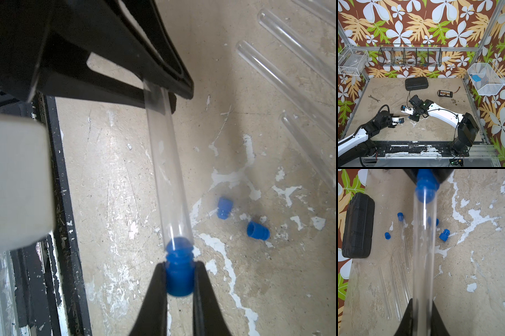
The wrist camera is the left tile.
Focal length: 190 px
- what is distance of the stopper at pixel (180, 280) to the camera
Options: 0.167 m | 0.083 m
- 0.083 m
